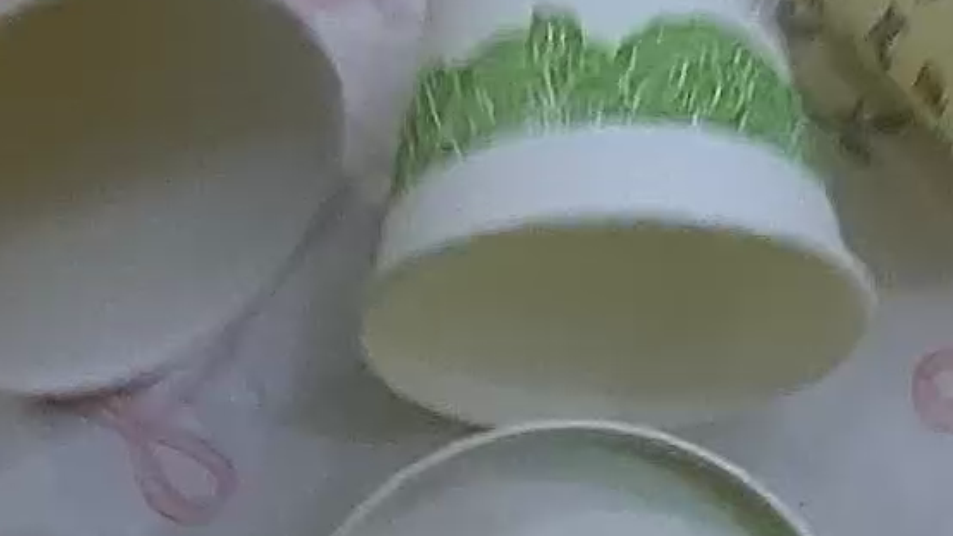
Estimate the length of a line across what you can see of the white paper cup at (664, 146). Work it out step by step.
True size ≈ 5.5 cm
Opposite edges: (413, 94), (819, 178)
Apparent size = √((819 - 413)² + (178 - 94)²) = 415 px
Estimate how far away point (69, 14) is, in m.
0.136
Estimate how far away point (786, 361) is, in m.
0.156
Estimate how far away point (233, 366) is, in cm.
19.0
